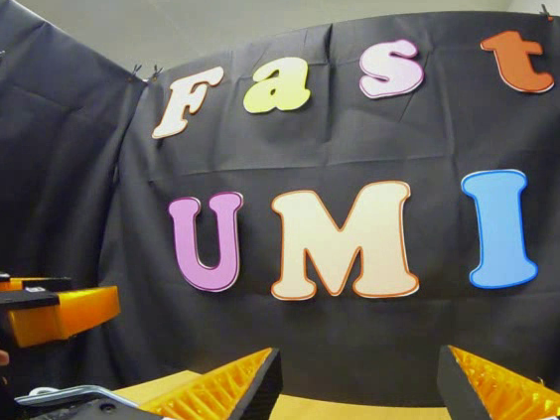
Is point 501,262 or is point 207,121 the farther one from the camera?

point 207,121

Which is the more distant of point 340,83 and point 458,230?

point 340,83

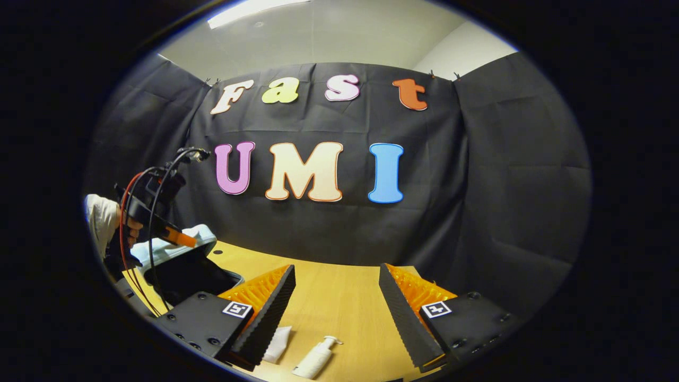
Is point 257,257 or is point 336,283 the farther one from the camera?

point 257,257

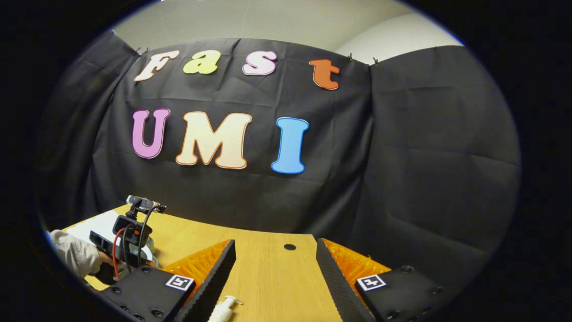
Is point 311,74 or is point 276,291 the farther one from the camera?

point 311,74

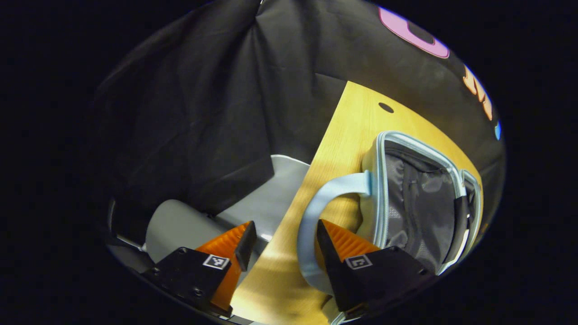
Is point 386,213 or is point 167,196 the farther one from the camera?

point 167,196

